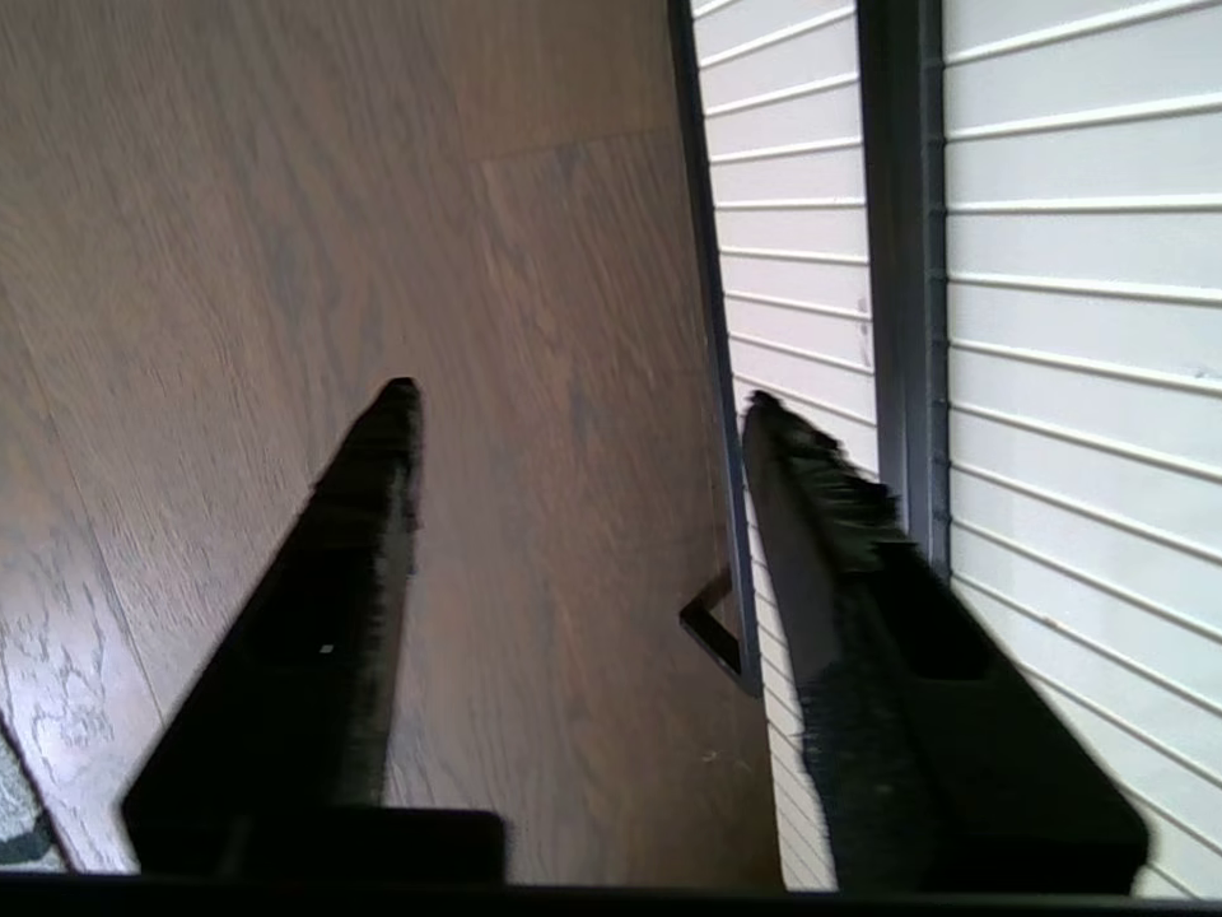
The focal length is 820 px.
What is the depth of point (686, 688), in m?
0.629
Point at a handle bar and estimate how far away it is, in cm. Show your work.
Location: (903, 254)
Opposite edges: (872, 288), (945, 285)
Apparent size = sqrt((945 - 872)^2 + (288 - 285)^2) = 73 px
Physical size: about 2.3 cm
Distance from the camera = focal length * physical size / apparent size = 820 * 2.3 / 73 = 25.8 cm
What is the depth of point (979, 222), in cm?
24.6
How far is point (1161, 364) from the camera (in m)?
0.204
